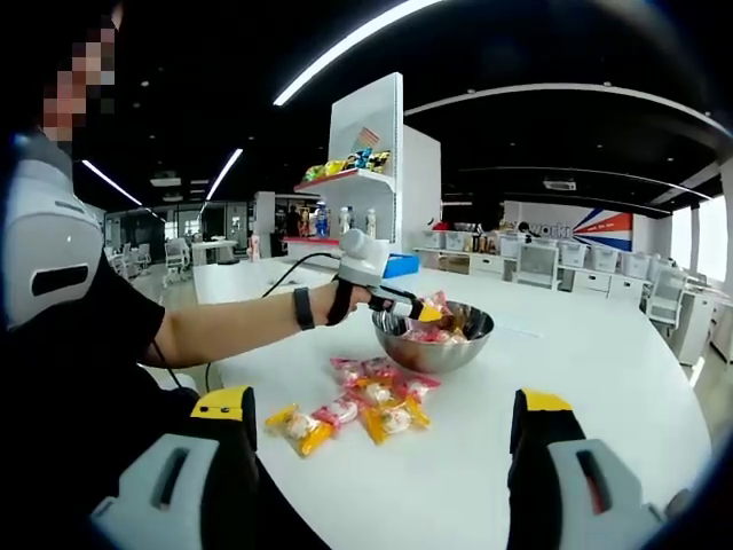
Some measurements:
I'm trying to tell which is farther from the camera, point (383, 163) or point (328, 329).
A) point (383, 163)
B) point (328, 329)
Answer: A
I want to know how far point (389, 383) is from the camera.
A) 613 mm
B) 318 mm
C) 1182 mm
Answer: B
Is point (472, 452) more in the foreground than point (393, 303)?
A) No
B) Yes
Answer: B
